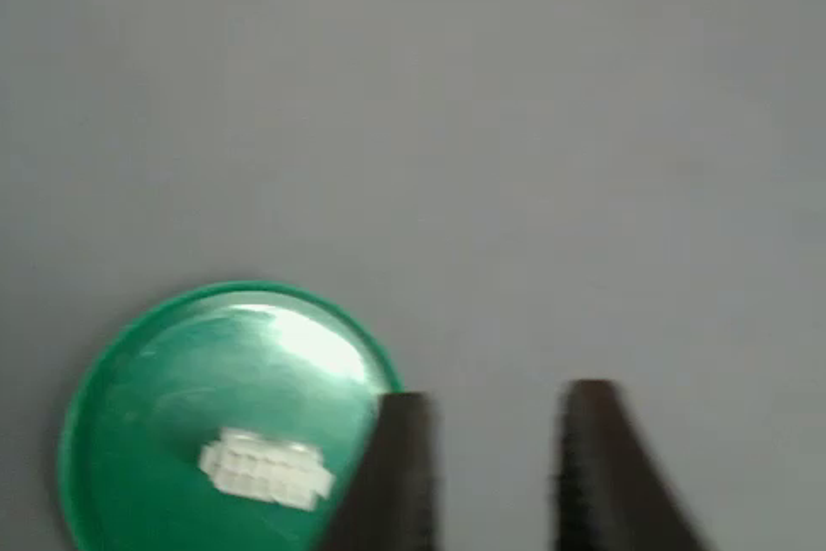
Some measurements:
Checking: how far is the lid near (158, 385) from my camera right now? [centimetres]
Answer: approx. 25.5 cm
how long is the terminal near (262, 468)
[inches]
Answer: approx. 1.3 in
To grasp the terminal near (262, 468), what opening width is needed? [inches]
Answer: approx. 0.6 in
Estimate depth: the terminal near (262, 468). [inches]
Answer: approx. 9.5 in
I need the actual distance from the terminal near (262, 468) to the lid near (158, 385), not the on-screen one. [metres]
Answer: approx. 0.035 m
